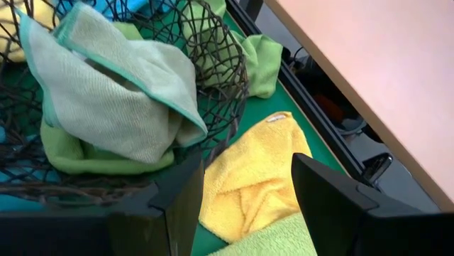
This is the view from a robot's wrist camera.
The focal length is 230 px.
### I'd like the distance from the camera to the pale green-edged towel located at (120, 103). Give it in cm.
19.5cm.

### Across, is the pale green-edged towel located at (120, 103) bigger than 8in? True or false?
False.

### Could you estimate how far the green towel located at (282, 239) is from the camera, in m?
0.274m.

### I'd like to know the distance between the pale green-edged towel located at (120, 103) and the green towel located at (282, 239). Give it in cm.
23.4cm.

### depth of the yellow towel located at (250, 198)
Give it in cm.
30.8cm.

